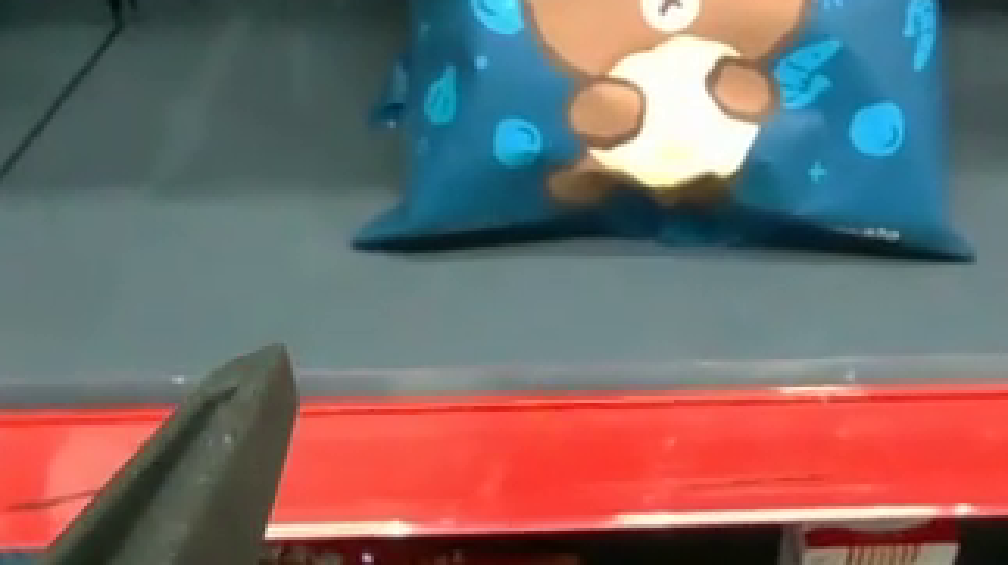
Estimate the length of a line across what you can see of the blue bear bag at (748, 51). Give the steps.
Actual size ~ 17.1 cm
Endpoints: (408, 44), (938, 56)
Size in pixels = sqrt((938 - 408)**2 + (56 - 44)**2) = 530 px
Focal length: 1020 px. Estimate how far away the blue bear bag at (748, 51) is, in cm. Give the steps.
Depth = focal length * actual size / size in pixels = 1020 * 17.1 / 530 = 32.9 cm
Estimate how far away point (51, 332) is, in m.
0.31
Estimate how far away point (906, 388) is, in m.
0.31
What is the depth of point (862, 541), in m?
0.63
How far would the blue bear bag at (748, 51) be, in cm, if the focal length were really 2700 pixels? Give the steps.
Depth = focal length * actual size / size in pixels = 2700 * 17.1 / 530 = 87.1 cm
